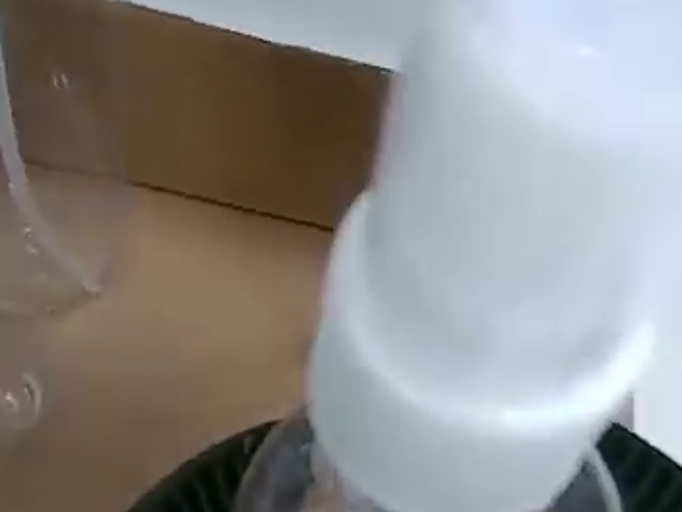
depth to point column 278, row 381:
8.2 inches.
distance between point column 6, row 346 and point column 179, row 30:
3.1 inches.
point column 171, row 53 depth:
8.1 inches.
camera depth of point column 179, row 30:
7.9 inches.
point column 6, row 249 distance to camera:
8.6 inches.
point column 6, row 346 range from camera:
8.1 inches.
point column 216, row 99 camera depth:
8.3 inches.
